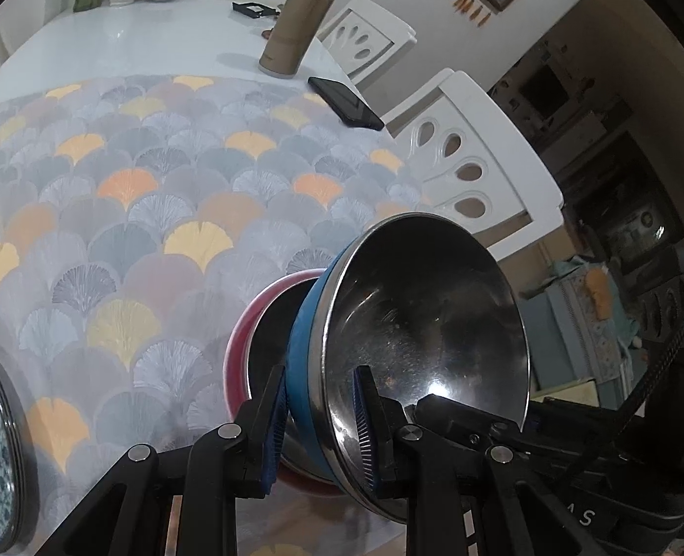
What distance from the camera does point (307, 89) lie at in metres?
0.441

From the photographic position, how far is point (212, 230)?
0.766ft

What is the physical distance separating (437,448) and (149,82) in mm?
460

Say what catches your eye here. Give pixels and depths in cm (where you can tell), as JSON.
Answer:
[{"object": "red bowl", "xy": [245, 333], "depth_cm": 14.5}, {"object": "worktop", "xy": [167, 33]}]

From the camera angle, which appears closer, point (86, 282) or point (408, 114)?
point (86, 282)

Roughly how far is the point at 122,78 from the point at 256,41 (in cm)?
34.1

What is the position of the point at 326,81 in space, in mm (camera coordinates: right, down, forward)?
(-21, -355, 463)

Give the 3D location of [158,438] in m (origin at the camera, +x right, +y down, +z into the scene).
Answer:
(-0.116, 0.101, 0.146)

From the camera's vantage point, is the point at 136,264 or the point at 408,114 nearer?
the point at 136,264

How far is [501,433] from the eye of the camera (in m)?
0.090

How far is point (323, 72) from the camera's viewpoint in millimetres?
513

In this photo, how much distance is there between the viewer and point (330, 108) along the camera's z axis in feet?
1.370

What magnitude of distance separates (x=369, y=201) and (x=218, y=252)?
0.188m

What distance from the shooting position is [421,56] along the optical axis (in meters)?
1.024

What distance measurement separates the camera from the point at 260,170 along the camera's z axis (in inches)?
11.41

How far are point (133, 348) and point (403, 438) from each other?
0.182 m

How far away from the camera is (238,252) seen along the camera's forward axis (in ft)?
0.777

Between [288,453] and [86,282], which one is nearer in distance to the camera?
[288,453]
